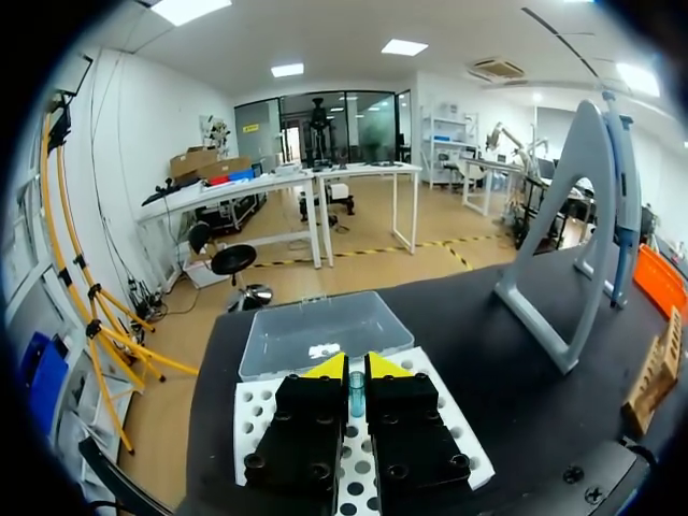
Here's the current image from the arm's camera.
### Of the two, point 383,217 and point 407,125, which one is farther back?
point 407,125

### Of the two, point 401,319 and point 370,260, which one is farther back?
point 370,260

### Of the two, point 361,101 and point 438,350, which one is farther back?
point 361,101

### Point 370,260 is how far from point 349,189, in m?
2.69

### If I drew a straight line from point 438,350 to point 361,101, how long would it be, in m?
5.92

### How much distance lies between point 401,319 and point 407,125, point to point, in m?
5.88

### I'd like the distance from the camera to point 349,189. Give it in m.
4.15

